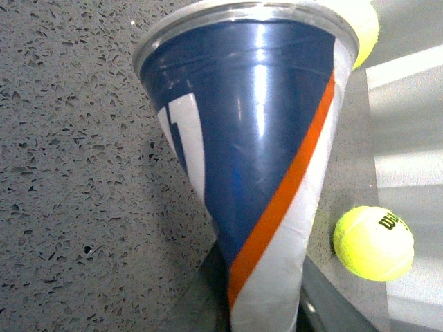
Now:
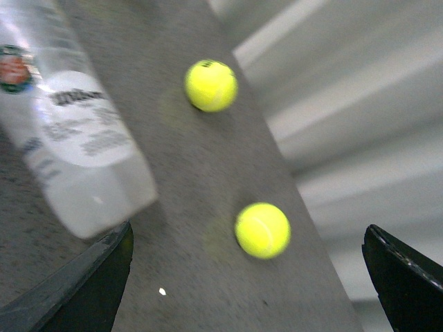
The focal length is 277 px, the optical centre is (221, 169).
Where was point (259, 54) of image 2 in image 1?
[416, 181]
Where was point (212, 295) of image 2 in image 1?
out of view
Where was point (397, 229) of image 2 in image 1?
out of view
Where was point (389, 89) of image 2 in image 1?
out of view
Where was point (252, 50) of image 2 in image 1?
[406, 170]
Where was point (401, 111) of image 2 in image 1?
out of view
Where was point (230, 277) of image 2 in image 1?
out of view
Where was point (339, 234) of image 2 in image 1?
out of view
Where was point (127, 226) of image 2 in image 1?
on the gripper
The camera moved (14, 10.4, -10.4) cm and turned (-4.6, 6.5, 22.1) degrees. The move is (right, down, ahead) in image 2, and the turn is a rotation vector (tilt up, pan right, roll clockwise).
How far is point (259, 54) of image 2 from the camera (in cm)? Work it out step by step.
Same point in image 1: (416, 181)
Lens distortion: small
Corrected for the turn = (416, 181) rotated by (4.6, -6.5, -22.1) degrees = (361, 95)
Parallax in x = 361 - 259 = 102 px
Pixels from centre = 361 - 221 = 140 px
Depth = (focal length * move right - pixels from centre * move ahead) / parallax = (277 * 14 - 140 * (-10.4)) / 102 = (3878 - (-1456)) / 102 = 5334 / 102 = 52.3 cm
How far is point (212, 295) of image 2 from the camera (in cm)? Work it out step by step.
Same point in image 1: out of view, so can't triangulate
Estimated depth: about 30.2 cm
